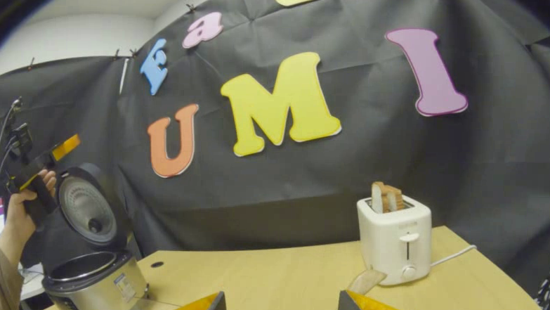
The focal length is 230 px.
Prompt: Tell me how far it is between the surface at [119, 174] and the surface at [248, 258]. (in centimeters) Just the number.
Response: 87.9

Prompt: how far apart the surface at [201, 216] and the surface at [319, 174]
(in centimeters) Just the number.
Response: 45.9

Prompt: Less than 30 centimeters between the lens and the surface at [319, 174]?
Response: no

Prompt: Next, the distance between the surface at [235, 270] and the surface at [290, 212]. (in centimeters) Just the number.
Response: 25.0

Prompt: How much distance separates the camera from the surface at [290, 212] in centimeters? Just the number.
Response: 65.7

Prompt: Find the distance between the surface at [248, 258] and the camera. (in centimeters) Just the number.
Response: 63.9

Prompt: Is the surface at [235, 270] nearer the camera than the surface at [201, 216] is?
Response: yes

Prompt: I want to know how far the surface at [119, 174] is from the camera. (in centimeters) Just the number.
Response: 102.3

